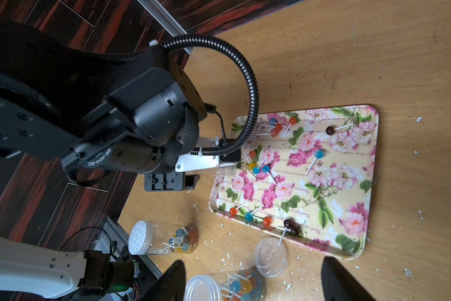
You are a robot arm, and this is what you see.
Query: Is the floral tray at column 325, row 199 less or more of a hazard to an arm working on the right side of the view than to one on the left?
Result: More
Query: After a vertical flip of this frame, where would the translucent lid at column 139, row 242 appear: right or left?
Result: Left
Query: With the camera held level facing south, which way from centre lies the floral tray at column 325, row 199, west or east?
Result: West
